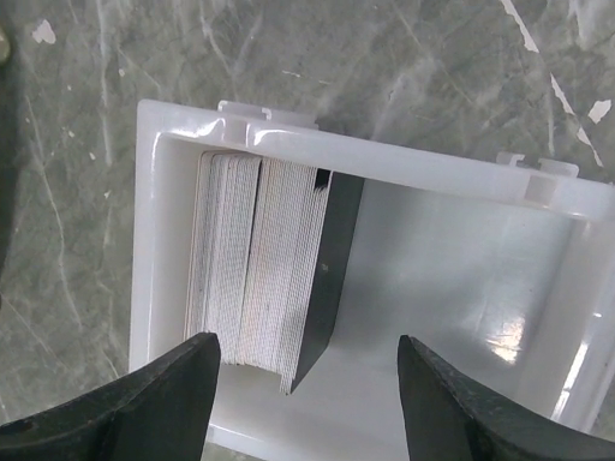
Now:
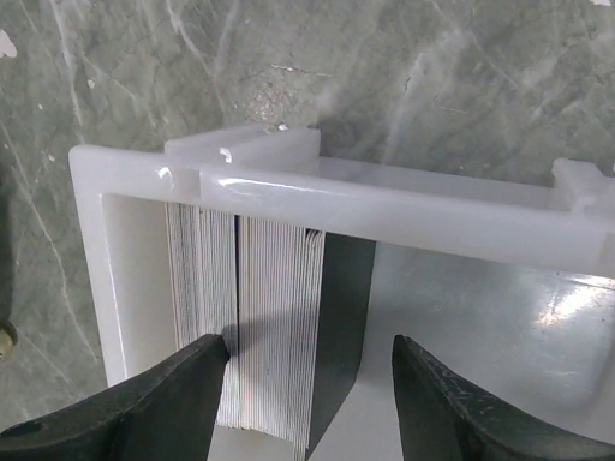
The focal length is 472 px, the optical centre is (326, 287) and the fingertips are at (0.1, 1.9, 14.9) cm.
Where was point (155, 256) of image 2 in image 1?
[184, 203]
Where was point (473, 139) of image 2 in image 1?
[438, 141]
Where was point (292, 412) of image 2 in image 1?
[284, 348]
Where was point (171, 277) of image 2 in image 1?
[193, 227]
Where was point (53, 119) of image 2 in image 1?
[79, 99]
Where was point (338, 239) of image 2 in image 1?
[335, 198]
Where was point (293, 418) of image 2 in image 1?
[284, 354]
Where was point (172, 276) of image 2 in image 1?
[194, 226]
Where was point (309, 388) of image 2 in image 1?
[300, 327]
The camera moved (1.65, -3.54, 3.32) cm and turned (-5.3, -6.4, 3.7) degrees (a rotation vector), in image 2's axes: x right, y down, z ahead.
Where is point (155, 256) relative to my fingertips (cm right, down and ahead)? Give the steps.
Same point in image 1: (184, 203)
Lens distortion: small
Corrected for the turn = (184, 203) rotated by (5.3, 6.4, -3.7) degrees = (231, 168)
Parallax in y = 168 - 256 = -88 px
Pixels from centre = 168 - 287 = -119 px
Depth = (focal length * move down - pixels from centre * move ahead) / parallax = (472 * (-3.54) - (-119) * 3.32) / (-88) = (-1670.88 - (-395.08)) / (-88) = -1275.8 / (-88) = 14.5 cm
Right of the camera = (x - centre x) * depth / focal length = (155 - 326) * 14.5 / 472 = -5.3 cm
Down from the camera = (y - centre y) * depth / focal length = (256 - 287) * 14.5 / 472 = -1.0 cm
From the fingertips = (right, down, depth) - fingertips = (-5.3, -1.0, 14.5) - (0.1, 1.9, 14.9) = (-5.4, -2.9, -0.4) cm
If I closed now, would that point be between the fingertips? no
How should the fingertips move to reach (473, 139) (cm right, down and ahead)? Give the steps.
Same point in image 1: (438, 141)
Lens distortion: small
Corrected for the turn = (438, 141) rotated by (5.3, 6.4, -3.7) degrees = (489, 76)
Parallax in y = 76 - 139 = -63 px
Pixels from centre = 76 - 287 = -211 px
Depth = (focal length * move down - pixels from centre * move ahead) / parallax = (472 * (-3.54) - (-211) * 3.32) / (-63) = (-1670.88 - (-700.52)) / (-63) = -970.36 / (-63) = 15.4 cm
Right of the camera = (x - centre x) * depth / focal length = (473 - 326) * 15.4 / 472 = 4.8 cm
Down from the camera = (y - centre y) * depth / focal length = (139 - 287) * 15.4 / 472 = -4.8 cm
From the fingertips = (right, down, depth) - fingertips = (4.8, -4.8, 15.4) - (0.1, 1.9, 14.9) = (4.7, -6.7, 0.5) cm
If I closed now, would that point be between the fingertips? no
